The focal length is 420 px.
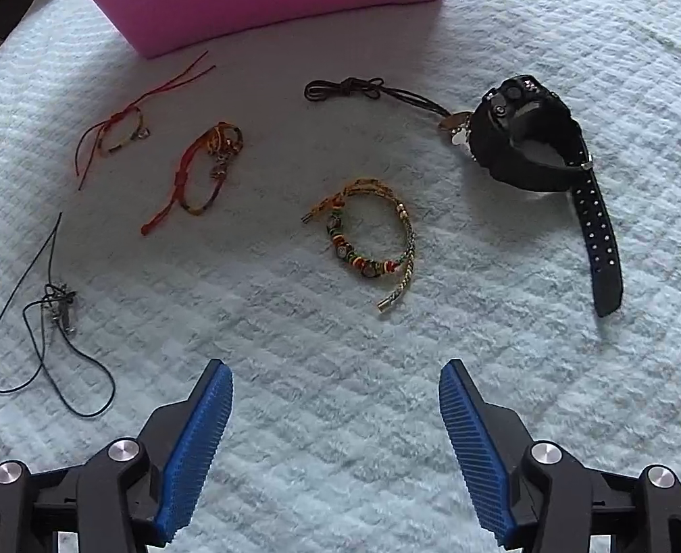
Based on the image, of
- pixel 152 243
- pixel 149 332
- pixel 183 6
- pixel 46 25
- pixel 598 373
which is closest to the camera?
pixel 598 373

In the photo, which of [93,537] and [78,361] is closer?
[93,537]

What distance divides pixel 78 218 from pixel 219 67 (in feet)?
0.558

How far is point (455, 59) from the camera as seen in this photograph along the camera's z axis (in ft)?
0.870

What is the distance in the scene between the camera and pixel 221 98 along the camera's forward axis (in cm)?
29.2

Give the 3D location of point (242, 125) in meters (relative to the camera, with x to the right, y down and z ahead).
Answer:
(-0.069, -0.107, 0.275)

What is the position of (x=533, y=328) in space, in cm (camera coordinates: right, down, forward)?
(9.5, 2.6, 18.8)

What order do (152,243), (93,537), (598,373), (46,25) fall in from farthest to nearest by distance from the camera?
(46,25), (152,243), (598,373), (93,537)

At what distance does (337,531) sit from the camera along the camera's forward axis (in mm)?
170

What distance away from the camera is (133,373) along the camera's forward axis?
0.219m

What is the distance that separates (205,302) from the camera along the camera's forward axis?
0.746 feet

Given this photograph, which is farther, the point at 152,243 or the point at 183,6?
the point at 183,6

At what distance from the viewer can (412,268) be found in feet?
0.696

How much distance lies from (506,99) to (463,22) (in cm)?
14.3

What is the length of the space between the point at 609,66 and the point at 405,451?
310 millimetres

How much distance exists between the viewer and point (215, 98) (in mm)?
294

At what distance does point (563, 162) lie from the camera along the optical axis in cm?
21.6

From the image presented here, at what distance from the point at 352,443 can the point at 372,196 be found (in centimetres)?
13.2

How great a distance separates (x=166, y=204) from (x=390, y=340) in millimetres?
174

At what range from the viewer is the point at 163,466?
0.070 metres

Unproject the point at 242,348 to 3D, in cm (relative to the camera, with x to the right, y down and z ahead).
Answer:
(-5.1, 3.8, 21.3)

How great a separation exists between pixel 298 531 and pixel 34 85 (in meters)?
0.573

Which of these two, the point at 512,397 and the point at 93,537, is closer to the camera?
the point at 93,537
